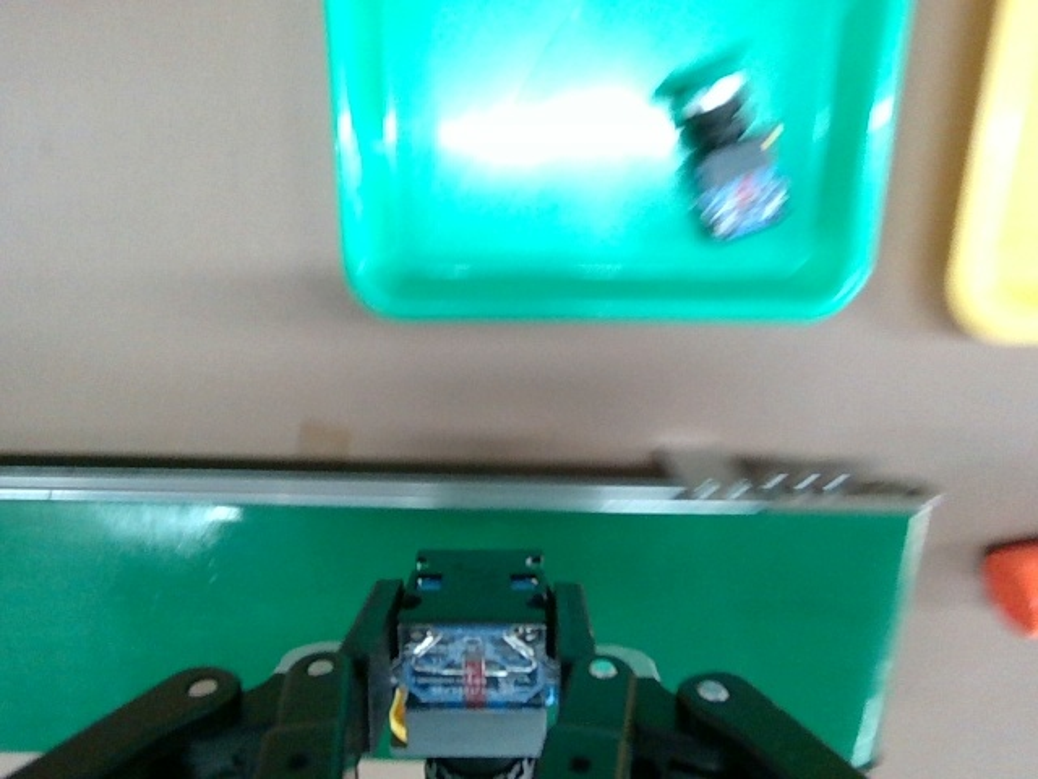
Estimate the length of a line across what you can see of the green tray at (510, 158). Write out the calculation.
Actual size ≈ 25.3 cm
Opposite edges: (336, 159), (887, 159)
Apparent size = 887 − 336 = 551 px
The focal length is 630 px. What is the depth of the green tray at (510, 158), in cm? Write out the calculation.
Depth = focal length × actual size ÷ apparent size = 630 × 25.3 ÷ 551 = 28.9 cm
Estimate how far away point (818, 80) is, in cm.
29.5
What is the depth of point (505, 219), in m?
0.316
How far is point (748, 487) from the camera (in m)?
0.300
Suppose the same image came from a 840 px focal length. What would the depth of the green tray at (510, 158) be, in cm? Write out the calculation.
Depth = focal length × actual size ÷ apparent size = 840 × 25.3 ÷ 551 = 38.6 cm
